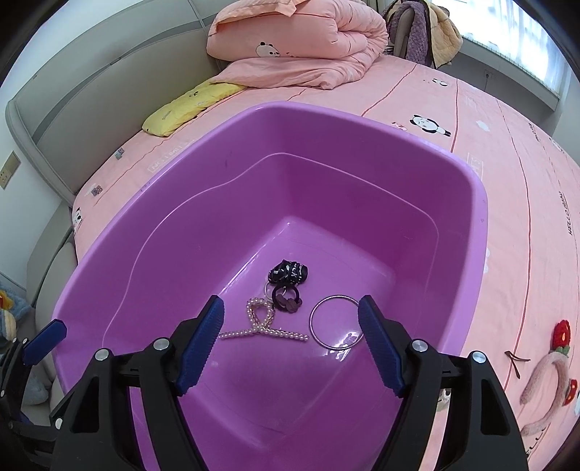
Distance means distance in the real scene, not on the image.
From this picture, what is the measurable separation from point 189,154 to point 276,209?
16.5 centimetres

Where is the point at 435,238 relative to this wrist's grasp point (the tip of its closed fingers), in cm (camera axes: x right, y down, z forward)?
(13.5, -4.4, 4.9)

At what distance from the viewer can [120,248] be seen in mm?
164

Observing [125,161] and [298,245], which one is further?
[125,161]

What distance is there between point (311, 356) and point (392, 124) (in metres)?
0.555

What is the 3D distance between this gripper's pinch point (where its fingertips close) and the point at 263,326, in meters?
0.162

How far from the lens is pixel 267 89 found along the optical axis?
2.223 ft

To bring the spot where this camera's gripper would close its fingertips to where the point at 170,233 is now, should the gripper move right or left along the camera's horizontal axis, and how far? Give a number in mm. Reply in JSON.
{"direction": "left", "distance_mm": 127}

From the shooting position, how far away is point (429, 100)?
0.548 meters

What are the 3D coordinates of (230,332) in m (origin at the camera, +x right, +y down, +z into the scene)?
(-0.081, 0.113, 0.274)

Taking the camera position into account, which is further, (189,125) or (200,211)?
(189,125)

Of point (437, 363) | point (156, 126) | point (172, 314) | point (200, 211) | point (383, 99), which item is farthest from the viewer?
point (156, 126)

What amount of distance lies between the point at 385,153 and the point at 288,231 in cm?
19.9

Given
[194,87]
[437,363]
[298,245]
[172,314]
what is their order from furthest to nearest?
[194,87], [298,245], [172,314], [437,363]

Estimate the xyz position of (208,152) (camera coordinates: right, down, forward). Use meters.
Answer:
(-0.084, -0.096, 0.199)

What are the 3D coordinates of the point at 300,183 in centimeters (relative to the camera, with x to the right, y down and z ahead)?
(1.2, -8.4, 28.7)

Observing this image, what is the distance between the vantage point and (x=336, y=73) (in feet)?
1.915

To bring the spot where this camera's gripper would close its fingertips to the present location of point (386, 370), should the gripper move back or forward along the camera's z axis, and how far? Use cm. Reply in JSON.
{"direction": "back", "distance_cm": 5.6}

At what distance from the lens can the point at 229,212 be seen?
0.860ft

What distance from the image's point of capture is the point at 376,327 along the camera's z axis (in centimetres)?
9.0

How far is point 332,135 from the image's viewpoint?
0.203 m

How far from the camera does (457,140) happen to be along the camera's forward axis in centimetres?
42.2

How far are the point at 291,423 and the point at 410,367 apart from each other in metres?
0.227

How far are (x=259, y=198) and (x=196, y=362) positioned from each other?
0.792ft

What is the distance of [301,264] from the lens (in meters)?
0.301

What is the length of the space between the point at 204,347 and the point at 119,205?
0.580m

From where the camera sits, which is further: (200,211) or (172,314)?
(172,314)
